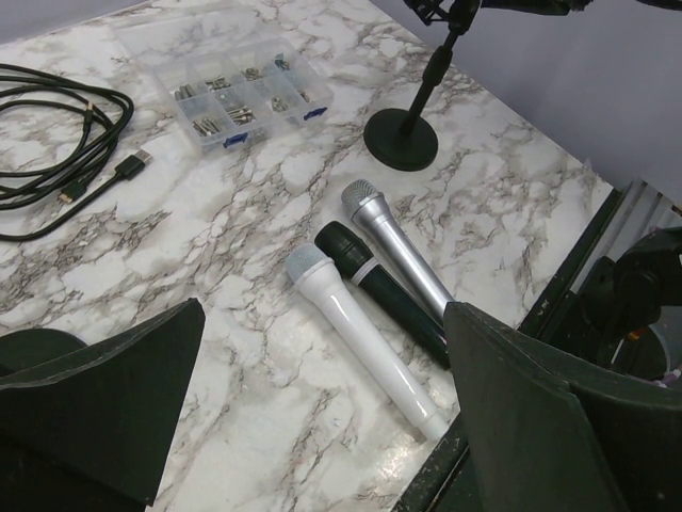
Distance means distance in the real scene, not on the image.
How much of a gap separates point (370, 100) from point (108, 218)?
402mm

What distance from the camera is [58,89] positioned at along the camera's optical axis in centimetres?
50.7

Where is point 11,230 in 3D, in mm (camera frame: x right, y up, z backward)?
(-335, 30, -415)

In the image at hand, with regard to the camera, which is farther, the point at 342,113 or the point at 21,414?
the point at 342,113

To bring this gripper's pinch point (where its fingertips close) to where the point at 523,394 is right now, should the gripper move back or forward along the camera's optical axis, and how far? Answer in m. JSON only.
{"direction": "back", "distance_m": 0.063}

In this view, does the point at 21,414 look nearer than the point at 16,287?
Yes

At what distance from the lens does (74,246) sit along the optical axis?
1.387 ft

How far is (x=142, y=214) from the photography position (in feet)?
1.501

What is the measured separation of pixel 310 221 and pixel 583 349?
365mm

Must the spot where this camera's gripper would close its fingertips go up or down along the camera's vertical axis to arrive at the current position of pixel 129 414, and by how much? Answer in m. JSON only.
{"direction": "down", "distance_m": 0.017}

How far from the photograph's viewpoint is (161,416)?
114 mm

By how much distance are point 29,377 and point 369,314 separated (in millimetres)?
392

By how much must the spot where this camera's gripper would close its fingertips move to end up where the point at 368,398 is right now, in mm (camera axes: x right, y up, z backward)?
(31, -119, -270)

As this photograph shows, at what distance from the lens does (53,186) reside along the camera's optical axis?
437 mm

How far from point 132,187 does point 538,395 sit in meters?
0.492

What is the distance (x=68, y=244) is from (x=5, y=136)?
0.538ft

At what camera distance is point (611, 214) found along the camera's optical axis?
0.639m

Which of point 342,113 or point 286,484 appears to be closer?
point 286,484

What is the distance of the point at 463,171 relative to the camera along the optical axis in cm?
60.8

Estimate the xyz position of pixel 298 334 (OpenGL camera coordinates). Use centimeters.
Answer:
(-4.7, -7.6, -43.4)

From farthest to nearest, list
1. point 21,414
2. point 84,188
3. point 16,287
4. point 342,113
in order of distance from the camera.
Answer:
1. point 342,113
2. point 84,188
3. point 16,287
4. point 21,414

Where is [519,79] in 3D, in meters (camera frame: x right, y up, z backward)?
(0.301, 0.311, -0.710)

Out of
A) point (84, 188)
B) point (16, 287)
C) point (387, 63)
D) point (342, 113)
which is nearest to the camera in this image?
point (16, 287)

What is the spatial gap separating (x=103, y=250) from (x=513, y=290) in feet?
1.557

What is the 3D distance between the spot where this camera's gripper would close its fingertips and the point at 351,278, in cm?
30.6

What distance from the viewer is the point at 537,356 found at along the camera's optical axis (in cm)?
9.3

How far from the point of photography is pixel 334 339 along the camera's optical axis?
17.32 inches
